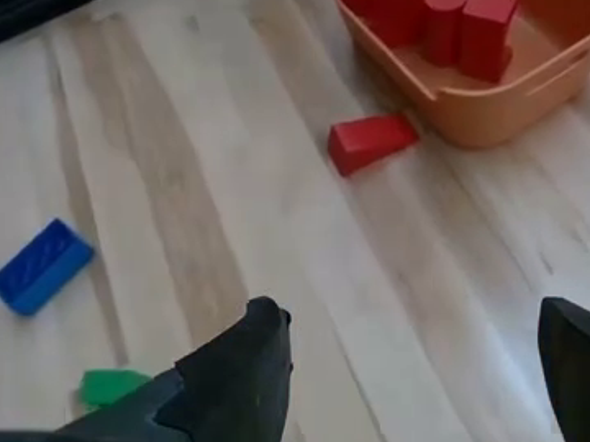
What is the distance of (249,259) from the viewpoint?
379 mm

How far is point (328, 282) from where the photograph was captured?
355mm

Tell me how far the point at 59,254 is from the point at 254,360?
354mm

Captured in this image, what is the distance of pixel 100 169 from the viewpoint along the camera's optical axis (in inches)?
17.92

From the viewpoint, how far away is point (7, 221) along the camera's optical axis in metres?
0.455

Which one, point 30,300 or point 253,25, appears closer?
point 30,300

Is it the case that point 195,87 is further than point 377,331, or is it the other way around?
point 195,87

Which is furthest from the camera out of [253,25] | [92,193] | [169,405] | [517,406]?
[253,25]

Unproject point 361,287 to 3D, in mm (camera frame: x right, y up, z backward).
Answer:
(45, -44, -346)

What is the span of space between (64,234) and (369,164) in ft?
0.745

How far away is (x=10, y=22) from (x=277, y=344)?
1.911 feet

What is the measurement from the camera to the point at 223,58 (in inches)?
18.86

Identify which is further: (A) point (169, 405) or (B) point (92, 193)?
(B) point (92, 193)

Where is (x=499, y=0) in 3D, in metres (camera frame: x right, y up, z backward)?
(0.139, 0.150, -0.349)

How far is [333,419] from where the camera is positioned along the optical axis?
313 millimetres

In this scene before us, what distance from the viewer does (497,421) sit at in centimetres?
28.6

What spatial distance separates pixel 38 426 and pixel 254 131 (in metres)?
0.255

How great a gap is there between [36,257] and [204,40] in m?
0.236

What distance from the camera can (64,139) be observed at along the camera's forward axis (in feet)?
1.581

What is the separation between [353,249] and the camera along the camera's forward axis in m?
0.360

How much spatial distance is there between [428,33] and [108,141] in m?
0.276

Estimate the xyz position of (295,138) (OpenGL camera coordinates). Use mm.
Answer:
(2, 64, -417)

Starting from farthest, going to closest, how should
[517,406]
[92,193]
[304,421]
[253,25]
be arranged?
[253,25]
[92,193]
[304,421]
[517,406]
